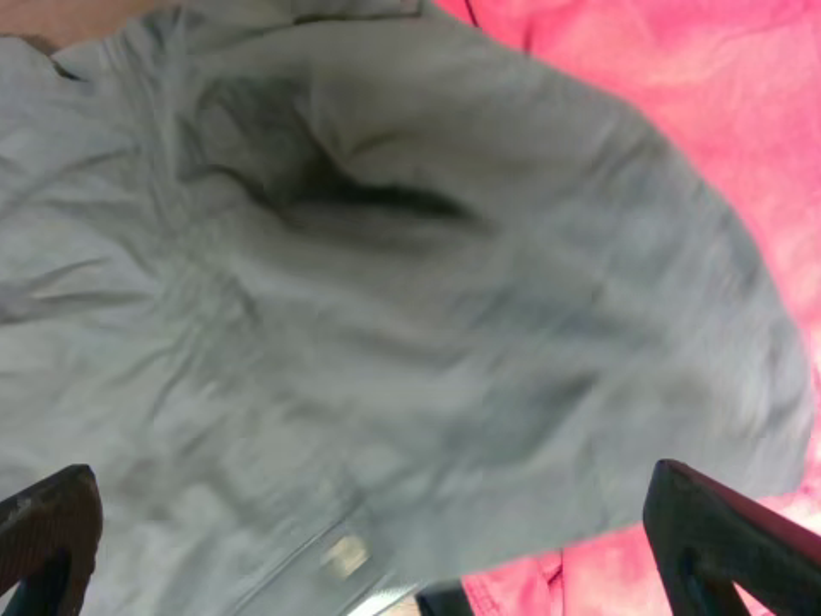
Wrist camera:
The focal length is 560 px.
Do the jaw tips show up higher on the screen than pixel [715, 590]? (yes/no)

Yes

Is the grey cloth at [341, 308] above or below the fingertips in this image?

Above

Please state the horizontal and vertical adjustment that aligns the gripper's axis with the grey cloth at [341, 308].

Left: 16 mm, down: 57 mm

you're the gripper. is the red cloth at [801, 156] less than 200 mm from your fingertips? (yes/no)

No

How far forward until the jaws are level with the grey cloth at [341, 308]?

206 mm

